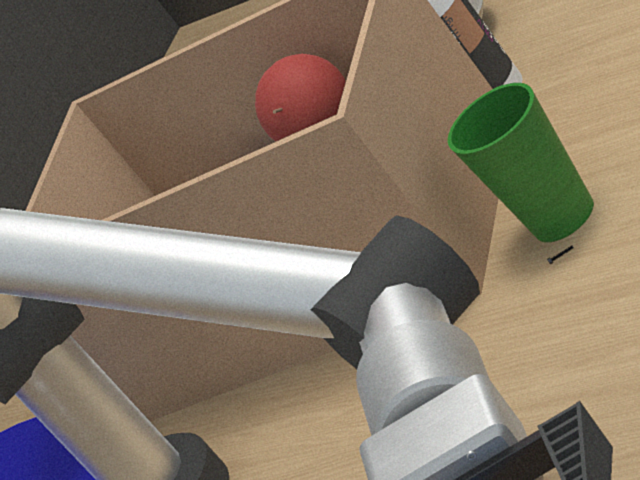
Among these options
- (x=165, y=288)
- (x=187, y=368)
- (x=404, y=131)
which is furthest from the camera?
(x=187, y=368)

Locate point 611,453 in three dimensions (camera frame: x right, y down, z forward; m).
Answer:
(0.148, 0.109, 1.126)

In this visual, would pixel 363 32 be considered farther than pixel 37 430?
No

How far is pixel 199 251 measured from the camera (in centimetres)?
131.2

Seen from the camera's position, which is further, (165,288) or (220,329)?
(220,329)

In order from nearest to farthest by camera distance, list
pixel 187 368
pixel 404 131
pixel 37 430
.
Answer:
pixel 404 131 < pixel 187 368 < pixel 37 430

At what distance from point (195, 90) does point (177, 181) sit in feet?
0.309

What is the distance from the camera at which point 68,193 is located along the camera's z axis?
167.0cm

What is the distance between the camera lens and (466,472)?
1132 millimetres

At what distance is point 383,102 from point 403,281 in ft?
0.834

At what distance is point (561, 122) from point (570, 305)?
0.217 metres

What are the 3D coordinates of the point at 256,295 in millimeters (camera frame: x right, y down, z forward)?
(-37, 32, 1295)

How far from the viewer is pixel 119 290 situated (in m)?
1.326

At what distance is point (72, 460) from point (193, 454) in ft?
0.581

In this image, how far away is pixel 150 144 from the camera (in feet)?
5.688

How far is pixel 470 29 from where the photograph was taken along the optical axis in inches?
65.10

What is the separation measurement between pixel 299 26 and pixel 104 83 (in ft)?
1.549

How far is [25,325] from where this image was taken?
1.422 meters

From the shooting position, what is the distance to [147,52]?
2.128m

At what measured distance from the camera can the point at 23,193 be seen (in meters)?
1.949

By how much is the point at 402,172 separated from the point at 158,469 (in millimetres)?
260

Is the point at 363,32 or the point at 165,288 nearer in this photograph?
the point at 165,288

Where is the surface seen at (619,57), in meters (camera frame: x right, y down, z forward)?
(0.221, -0.135, 1.634)
